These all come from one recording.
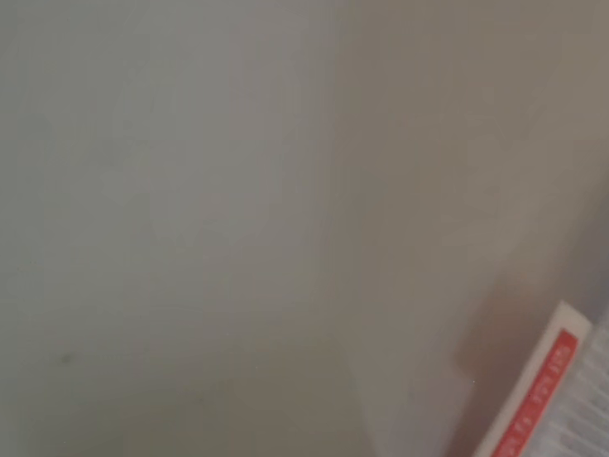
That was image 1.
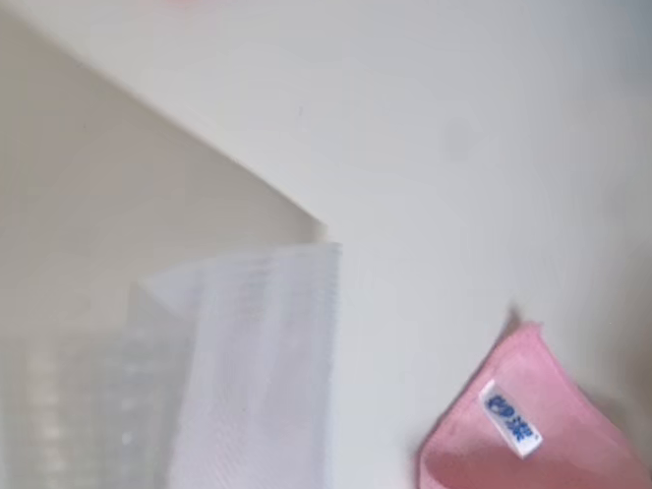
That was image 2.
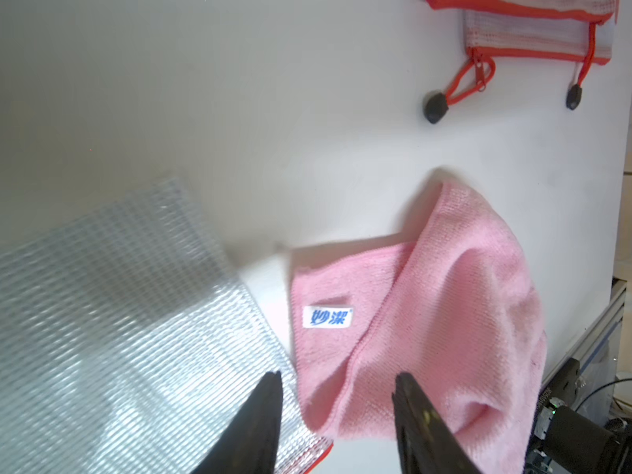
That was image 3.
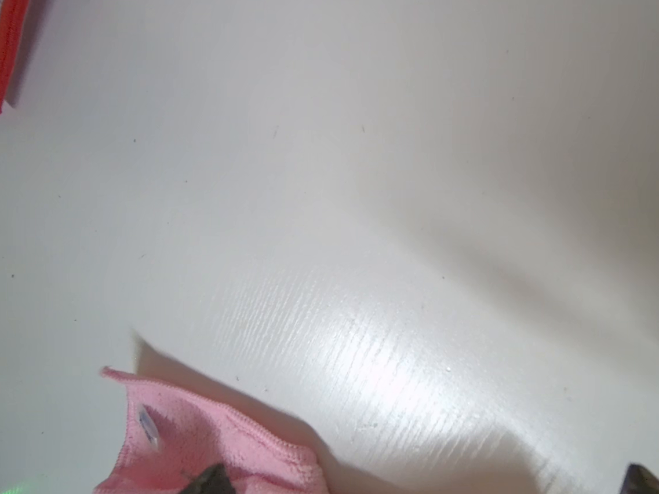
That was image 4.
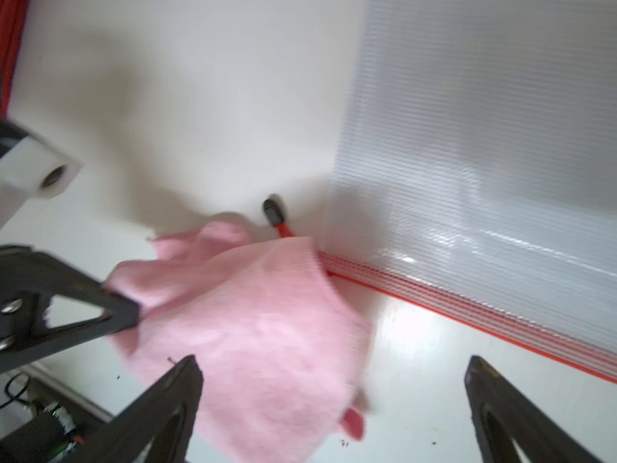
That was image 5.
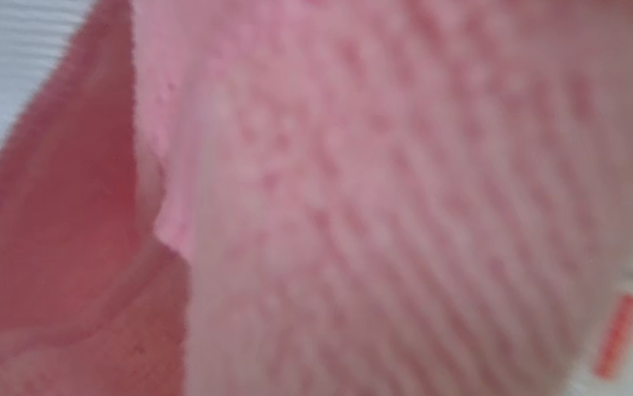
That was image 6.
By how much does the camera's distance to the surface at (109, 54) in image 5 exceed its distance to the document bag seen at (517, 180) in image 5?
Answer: 100 millimeters
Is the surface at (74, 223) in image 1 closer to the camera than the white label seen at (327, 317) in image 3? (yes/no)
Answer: yes
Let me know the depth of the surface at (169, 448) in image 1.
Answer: 76 millimeters
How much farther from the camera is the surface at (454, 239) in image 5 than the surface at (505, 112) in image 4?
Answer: 35 millimeters
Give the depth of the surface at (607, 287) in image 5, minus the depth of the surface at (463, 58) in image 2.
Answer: -183 millimeters
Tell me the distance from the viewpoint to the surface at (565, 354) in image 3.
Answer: 341 millimeters
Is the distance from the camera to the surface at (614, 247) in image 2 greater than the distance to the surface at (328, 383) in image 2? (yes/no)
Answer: yes
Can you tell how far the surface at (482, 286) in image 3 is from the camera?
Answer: 151 millimeters
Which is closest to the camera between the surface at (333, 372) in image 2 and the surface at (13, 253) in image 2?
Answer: the surface at (13, 253) in image 2
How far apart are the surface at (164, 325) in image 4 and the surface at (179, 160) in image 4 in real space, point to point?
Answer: 78 millimeters
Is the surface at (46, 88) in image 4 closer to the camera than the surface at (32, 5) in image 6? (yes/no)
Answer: no
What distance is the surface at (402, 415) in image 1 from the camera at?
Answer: 85 millimeters
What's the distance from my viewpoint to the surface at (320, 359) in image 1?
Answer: 79 millimeters
